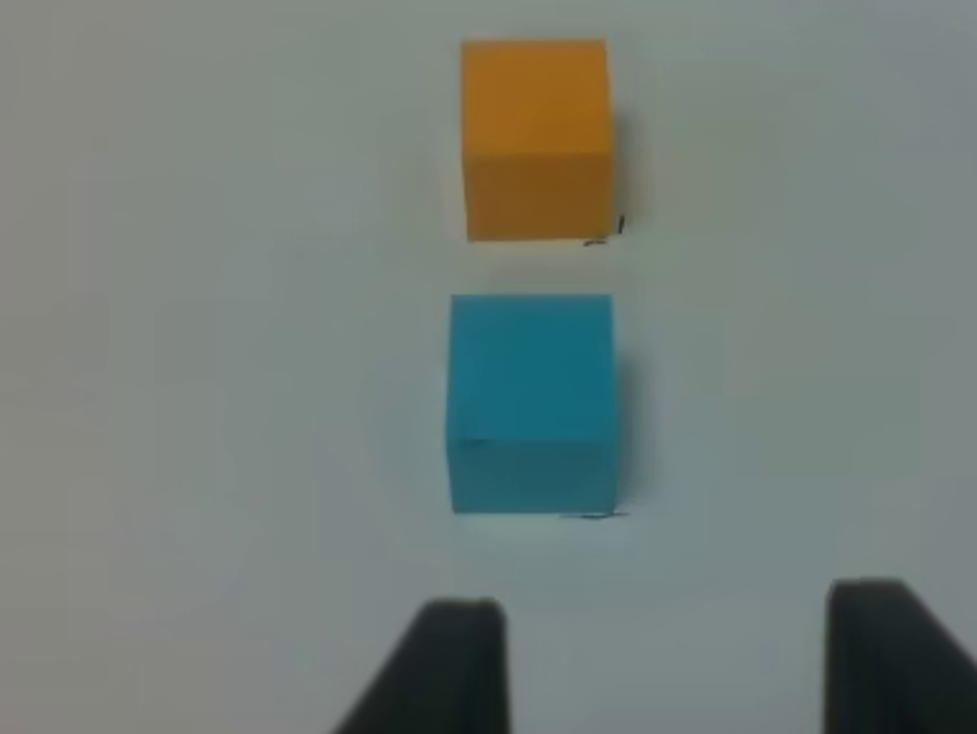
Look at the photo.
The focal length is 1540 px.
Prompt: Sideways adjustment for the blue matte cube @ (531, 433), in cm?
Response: For the blue matte cube @ (531, 433): 1.2 centimetres left.

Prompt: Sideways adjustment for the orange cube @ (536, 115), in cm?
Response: For the orange cube @ (536, 115): 1.1 centimetres left.

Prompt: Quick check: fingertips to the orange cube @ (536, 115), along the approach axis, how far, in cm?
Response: Around 30.1 centimetres to go.

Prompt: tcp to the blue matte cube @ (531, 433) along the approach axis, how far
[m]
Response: Approximately 0.220 metres.

